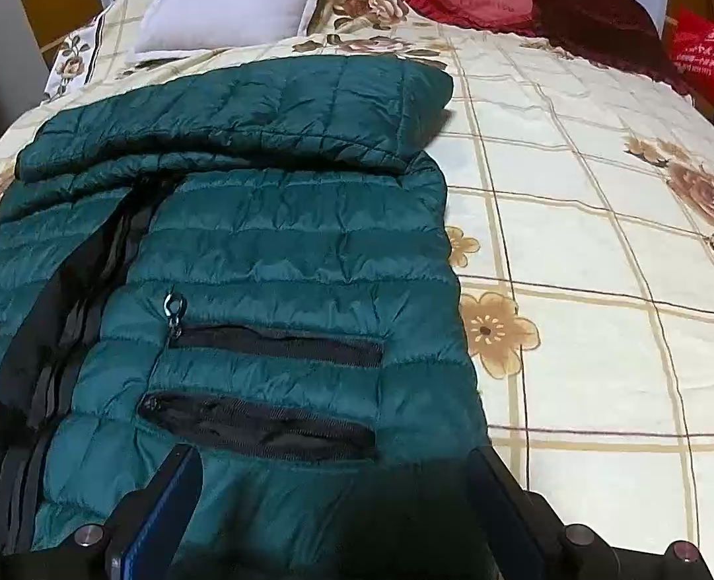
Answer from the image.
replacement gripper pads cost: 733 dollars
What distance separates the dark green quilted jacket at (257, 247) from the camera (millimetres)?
239

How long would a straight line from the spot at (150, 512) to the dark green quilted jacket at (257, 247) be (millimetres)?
184

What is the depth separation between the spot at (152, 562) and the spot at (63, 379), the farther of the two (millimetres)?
115

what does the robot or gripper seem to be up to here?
probably folding clothing

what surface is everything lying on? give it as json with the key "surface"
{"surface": "bed"}

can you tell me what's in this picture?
a dark teal quilted garment with black zips lies partly folded on a patterned bedspread, with gripper parts at the bottom edge and a pale pillow and some red fabric towards the back.

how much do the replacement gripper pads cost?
733 dollars

